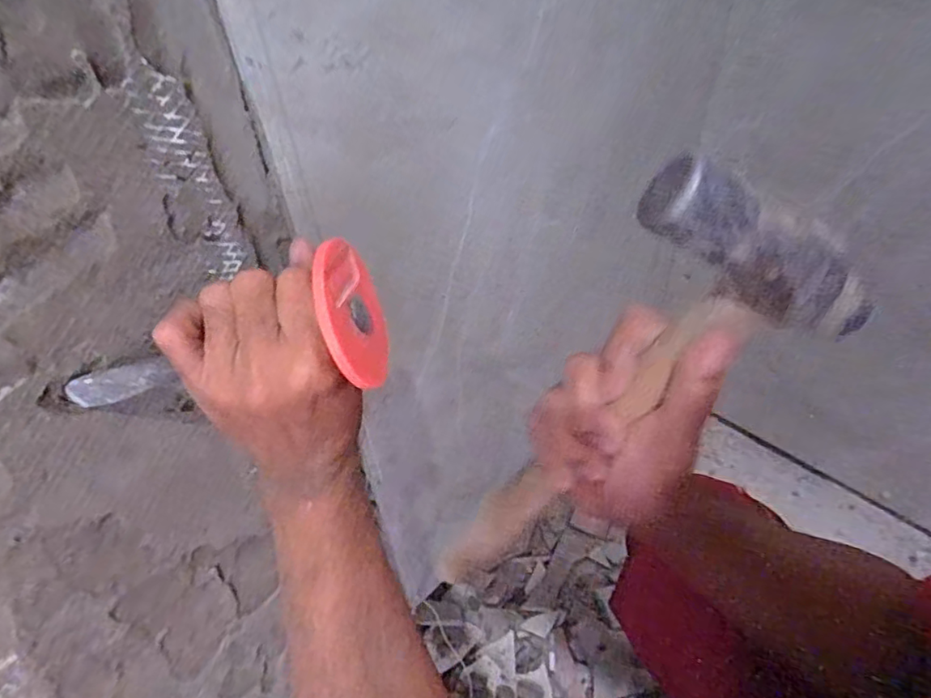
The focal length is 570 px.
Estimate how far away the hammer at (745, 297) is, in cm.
31.9
